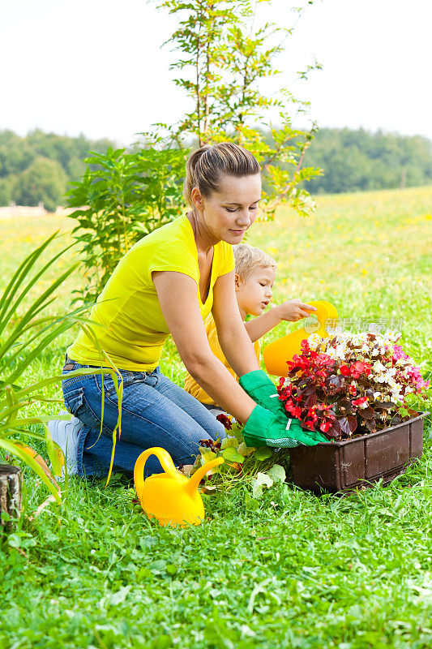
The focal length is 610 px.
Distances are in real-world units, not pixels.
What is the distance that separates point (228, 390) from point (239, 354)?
0.45 m

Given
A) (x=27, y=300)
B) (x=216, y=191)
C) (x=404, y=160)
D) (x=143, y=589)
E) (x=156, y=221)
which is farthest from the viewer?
(x=404, y=160)

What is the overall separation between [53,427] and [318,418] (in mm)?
1308

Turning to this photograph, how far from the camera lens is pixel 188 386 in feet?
10.1

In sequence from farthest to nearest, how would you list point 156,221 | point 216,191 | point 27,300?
point 27,300
point 156,221
point 216,191

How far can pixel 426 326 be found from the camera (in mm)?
4504

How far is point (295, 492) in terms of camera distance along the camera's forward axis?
2195mm

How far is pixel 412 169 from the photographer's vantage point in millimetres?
56750

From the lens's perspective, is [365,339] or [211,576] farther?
[365,339]

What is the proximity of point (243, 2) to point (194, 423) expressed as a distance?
288 centimetres

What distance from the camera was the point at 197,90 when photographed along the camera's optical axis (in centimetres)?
411

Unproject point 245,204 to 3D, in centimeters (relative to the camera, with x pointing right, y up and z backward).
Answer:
(11, 44, -225)

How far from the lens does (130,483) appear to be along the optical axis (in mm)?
2547

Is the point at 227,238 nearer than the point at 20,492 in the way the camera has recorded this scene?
No

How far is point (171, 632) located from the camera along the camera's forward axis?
1459 mm

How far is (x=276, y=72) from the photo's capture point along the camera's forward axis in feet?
13.4

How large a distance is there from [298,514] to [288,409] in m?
0.36

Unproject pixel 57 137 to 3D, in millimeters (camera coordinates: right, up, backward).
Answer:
(-14173, 16753, -54938)

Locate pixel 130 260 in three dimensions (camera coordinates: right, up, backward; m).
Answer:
(-0.33, 0.25, -2.38)

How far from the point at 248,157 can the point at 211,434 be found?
120 centimetres

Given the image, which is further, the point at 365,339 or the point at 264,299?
the point at 264,299

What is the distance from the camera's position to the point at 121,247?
4055 millimetres

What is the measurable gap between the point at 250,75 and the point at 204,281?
219cm
